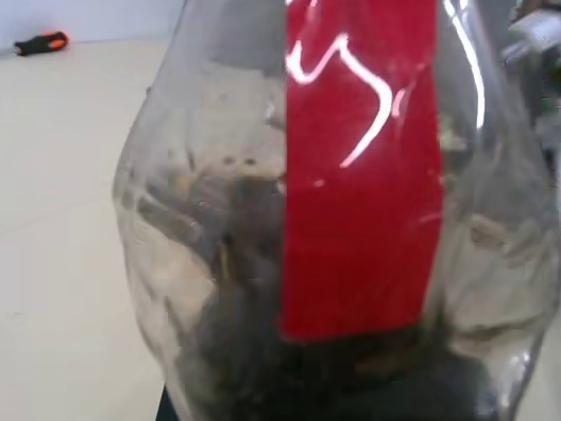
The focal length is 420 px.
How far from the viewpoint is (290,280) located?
82 mm

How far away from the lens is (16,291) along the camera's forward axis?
22.8cm

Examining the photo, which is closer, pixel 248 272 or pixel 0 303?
pixel 248 272

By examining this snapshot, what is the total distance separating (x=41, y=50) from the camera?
0.611 m

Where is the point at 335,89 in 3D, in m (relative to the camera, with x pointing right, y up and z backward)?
(0.012, 0.027, -0.097)

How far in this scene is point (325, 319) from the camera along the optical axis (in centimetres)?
8.0

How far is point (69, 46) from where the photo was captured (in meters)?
0.656

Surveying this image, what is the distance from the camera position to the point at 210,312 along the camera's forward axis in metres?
0.097

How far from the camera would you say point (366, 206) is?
3.39 inches

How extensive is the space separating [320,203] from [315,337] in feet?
0.088

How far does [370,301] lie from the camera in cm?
8.2

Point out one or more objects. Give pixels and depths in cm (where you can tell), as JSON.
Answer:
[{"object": "red label strip", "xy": [360, 185], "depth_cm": 8.7}, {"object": "dark drink", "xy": [355, 419]}]

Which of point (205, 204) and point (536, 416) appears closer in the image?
point (205, 204)

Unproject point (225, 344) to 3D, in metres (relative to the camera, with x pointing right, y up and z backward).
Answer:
(-0.011, -0.026, -0.079)

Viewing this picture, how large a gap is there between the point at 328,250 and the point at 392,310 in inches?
0.70

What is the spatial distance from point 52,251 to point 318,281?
0.766ft

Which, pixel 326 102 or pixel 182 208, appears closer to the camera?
pixel 326 102

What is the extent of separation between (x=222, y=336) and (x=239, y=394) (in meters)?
0.013
